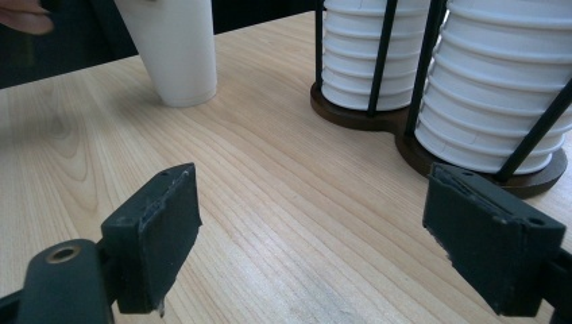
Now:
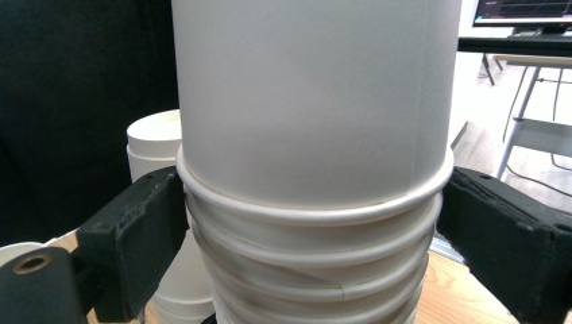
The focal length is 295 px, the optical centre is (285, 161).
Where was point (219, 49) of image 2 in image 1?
out of view
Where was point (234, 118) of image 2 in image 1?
out of view
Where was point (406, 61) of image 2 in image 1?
out of view
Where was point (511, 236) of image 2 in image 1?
on the gripper
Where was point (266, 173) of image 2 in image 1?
out of view
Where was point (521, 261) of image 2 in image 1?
on the gripper
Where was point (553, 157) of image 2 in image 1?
out of view
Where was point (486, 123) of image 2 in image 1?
out of view
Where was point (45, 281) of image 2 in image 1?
on the gripper
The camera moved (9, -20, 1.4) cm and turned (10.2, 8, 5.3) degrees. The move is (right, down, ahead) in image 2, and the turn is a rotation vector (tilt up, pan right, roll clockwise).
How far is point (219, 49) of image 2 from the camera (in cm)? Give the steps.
Match in image 1: out of view, so can't triangulate
Depth: about 5.3 cm
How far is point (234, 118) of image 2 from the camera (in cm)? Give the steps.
Match in image 1: out of view, so can't triangulate
Depth: about 5.6 cm
